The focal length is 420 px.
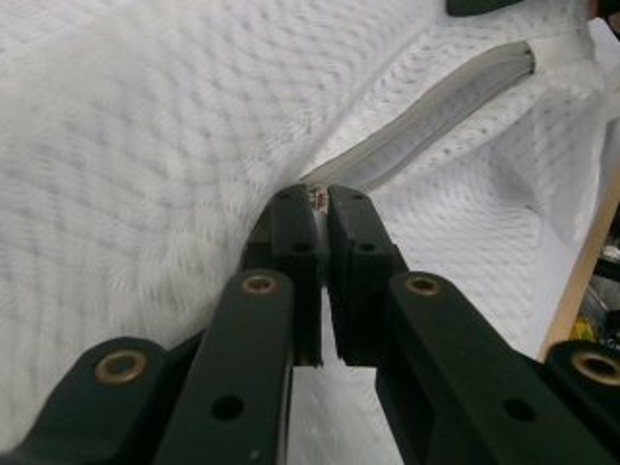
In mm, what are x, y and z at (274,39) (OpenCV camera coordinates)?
(-13, -68, 148)

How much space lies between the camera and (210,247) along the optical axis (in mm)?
102

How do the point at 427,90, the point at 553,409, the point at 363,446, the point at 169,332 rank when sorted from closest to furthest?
1. the point at 553,409
2. the point at 169,332
3. the point at 363,446
4. the point at 427,90

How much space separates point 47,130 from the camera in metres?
0.11

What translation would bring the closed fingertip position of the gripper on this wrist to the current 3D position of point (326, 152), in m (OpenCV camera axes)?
(0.001, -0.028, 0.027)

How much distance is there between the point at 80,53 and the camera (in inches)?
4.56

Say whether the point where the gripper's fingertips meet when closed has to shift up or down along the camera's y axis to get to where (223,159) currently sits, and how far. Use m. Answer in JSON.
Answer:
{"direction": "up", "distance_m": 0.022}

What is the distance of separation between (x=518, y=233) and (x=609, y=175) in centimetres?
13.3

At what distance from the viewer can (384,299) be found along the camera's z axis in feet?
0.28

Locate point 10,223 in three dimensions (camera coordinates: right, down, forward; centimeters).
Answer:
(-7.1, -0.2, 9.6)

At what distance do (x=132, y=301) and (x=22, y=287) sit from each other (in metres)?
0.03

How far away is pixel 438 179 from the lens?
0.17 m

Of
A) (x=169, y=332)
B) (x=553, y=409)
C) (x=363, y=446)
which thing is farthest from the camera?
(x=363, y=446)

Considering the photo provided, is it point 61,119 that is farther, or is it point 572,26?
point 572,26

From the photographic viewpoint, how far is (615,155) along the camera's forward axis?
0.28 metres

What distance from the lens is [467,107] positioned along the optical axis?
16.4 centimetres

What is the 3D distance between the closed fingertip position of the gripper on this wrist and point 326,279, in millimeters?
17

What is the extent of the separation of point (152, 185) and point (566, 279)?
0.654ft

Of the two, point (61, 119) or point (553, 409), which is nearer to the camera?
point (553, 409)

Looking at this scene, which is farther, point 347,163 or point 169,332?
point 347,163

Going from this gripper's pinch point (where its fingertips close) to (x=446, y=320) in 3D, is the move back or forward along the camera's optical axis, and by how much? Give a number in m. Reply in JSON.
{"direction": "back", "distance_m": 0.044}

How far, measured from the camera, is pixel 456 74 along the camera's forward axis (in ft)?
0.52

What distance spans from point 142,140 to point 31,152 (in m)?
0.03

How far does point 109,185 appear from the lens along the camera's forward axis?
11.1cm

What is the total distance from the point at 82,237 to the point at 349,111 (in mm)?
98

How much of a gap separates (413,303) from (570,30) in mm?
154

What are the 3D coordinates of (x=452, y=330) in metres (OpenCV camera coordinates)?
(0.022, 0.015, 0.065)
